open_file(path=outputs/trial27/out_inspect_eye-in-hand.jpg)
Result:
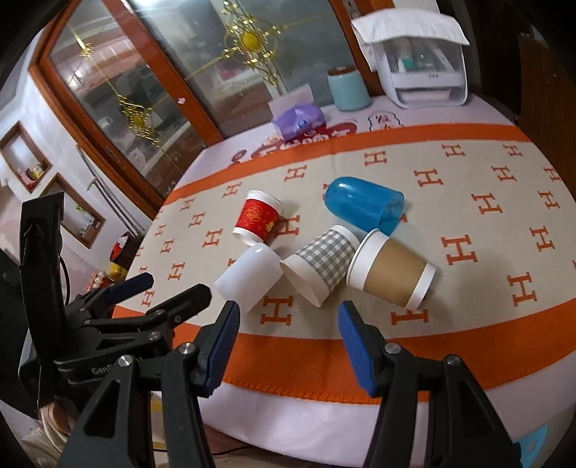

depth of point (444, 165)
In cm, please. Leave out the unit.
30.6
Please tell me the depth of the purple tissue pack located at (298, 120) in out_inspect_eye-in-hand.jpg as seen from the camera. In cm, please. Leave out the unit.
52.7
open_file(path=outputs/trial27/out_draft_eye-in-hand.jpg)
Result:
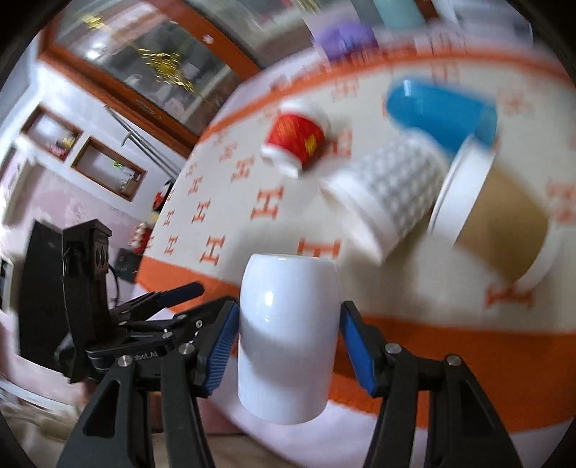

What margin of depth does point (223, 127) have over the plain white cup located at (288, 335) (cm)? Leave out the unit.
42.7
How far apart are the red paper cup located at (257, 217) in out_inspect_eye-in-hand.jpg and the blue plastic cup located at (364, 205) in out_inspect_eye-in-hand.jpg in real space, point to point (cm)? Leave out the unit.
16.2
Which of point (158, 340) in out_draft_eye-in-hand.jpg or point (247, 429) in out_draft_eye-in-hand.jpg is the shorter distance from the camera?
point (158, 340) in out_draft_eye-in-hand.jpg
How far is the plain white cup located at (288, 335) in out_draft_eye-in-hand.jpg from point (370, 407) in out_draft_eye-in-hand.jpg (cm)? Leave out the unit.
9.9
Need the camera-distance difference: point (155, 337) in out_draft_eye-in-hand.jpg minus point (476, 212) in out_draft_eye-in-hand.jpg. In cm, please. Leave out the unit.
3.4
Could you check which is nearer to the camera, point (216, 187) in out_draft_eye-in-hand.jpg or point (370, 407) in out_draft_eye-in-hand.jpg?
point (370, 407) in out_draft_eye-in-hand.jpg
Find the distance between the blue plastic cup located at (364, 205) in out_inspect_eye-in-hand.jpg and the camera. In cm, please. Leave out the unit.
26.5
